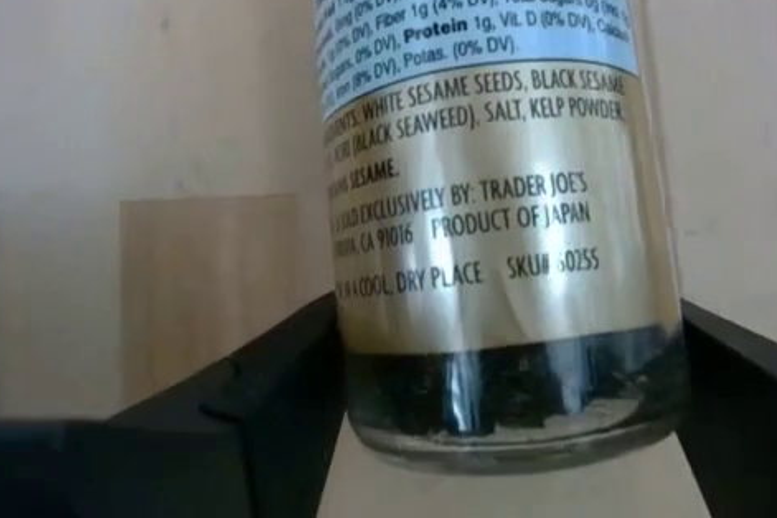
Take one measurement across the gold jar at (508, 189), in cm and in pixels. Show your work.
Actual size: about 5.3 cm
Endpoints: (331, 209), (655, 173)
Size in the image = sqrt((655 - 331)^2 + (209 - 173)^2) = 326 px
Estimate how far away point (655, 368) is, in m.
0.076
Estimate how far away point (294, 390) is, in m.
0.073
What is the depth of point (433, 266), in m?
0.074
